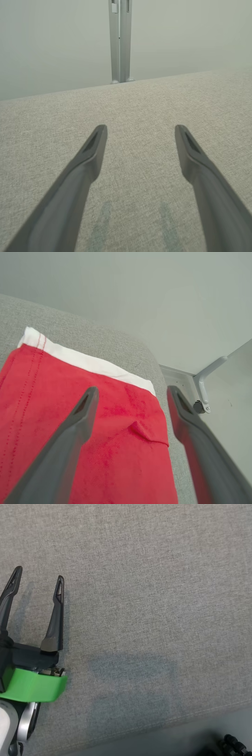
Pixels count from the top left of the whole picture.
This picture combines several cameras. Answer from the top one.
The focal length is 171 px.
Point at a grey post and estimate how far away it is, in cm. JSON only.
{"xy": [123, 42], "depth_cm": 60.0}
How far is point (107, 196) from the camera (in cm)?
14.6
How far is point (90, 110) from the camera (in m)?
0.254
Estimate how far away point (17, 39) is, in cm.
47.2
